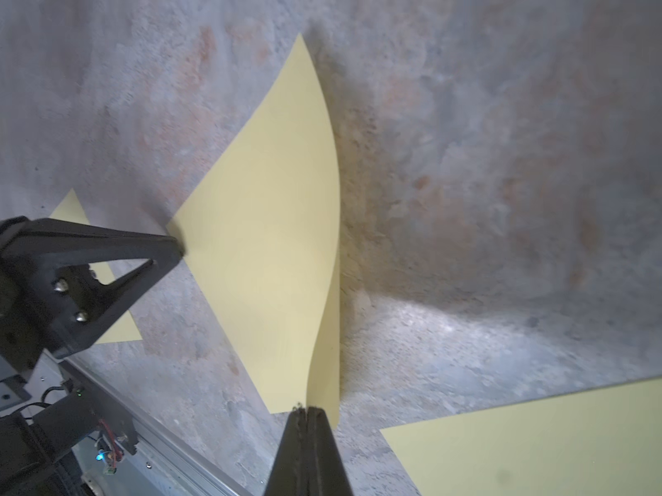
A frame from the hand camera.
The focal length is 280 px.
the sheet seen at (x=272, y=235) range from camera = 14.8 centimeters
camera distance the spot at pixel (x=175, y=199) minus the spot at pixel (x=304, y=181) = 4.7 centimeters
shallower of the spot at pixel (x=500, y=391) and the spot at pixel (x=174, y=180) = the spot at pixel (x=500, y=391)
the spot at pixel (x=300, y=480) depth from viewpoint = 6.1 centimeters
